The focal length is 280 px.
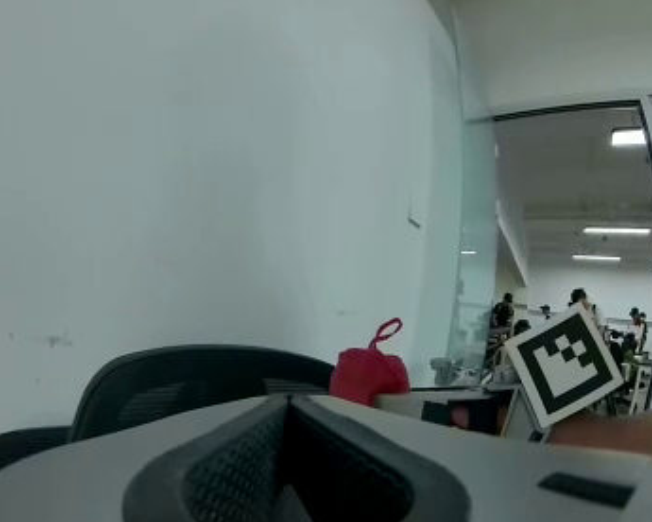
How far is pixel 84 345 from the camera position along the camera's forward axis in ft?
0.777

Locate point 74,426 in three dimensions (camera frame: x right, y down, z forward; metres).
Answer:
(-0.170, 0.118, 0.136)

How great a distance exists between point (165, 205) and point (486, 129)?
5.648 feet

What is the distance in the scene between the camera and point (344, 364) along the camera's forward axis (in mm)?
250

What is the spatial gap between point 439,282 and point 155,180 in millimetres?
916

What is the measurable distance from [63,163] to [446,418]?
42.9 cm

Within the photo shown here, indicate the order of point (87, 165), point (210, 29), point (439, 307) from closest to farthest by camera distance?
point (87, 165)
point (210, 29)
point (439, 307)

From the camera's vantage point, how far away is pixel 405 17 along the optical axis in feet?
2.788

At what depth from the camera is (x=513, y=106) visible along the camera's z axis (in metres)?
1.454

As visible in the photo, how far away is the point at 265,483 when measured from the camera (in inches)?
3.33

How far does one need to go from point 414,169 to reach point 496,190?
0.966 meters

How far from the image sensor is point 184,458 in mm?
59

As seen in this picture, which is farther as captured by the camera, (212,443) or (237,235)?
(237,235)

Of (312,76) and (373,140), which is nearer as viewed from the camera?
(312,76)

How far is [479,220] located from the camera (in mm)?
1249

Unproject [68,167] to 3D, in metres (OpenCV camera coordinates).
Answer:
(-0.268, -0.100, 0.221)

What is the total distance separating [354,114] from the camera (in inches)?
23.45

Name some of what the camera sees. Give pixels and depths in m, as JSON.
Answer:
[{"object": "red cloth", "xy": [371, 373], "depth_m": 0.251}]
